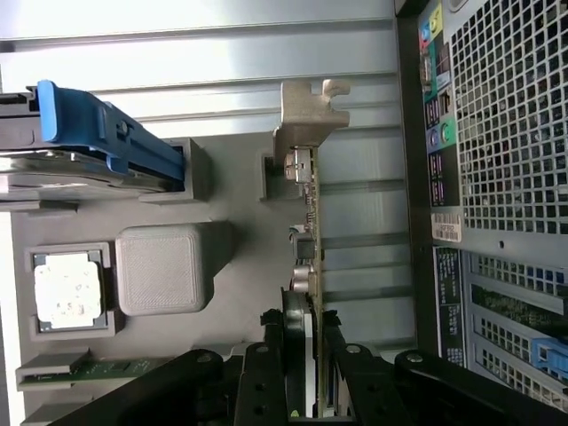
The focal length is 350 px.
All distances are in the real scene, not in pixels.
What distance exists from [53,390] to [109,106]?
0.233m

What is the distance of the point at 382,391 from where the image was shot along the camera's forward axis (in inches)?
3.18

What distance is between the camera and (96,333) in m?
0.236

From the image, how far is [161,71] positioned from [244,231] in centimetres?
13.3

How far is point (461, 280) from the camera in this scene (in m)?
0.245

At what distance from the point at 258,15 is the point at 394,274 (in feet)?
0.709

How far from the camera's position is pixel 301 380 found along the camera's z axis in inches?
5.17

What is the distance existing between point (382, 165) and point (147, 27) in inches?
7.90

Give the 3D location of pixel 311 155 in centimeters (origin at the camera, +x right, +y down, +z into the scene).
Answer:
(1.1, -2.5, 14.3)

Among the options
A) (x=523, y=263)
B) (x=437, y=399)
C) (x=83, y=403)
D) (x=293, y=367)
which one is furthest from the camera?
(x=83, y=403)

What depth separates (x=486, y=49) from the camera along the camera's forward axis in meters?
0.170

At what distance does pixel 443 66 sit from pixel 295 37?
0.350 feet

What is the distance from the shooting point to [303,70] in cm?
25.6

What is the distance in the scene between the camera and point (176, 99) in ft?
0.839

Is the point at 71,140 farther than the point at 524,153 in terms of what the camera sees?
No

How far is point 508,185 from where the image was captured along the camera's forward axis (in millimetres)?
164

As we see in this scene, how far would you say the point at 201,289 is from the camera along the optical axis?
11.3 centimetres

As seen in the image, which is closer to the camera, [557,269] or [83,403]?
[557,269]

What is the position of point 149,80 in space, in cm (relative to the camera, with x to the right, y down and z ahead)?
(-9.8, -10.1, 25.5)

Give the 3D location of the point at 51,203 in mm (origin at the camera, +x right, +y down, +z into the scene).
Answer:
(-149, -9, 223)

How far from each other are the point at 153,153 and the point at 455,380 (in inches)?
5.82

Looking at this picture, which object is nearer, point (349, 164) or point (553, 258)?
point (553, 258)

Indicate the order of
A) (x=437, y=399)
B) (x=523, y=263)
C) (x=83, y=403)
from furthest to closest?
(x=83, y=403) → (x=523, y=263) → (x=437, y=399)
